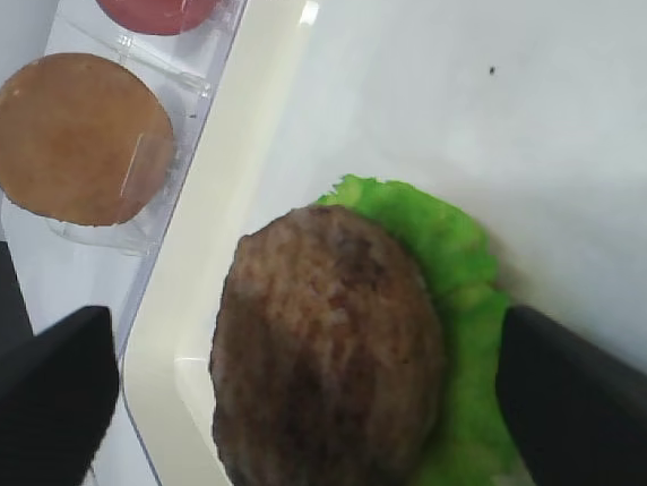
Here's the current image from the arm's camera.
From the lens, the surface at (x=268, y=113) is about 25.3 centimeters away.
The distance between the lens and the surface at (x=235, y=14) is 29.8 centimeters.
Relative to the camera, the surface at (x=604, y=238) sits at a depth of 14.0 centimeters.
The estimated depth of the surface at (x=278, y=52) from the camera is 24.8 centimeters.
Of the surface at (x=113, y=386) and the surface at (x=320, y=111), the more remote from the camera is the surface at (x=320, y=111).
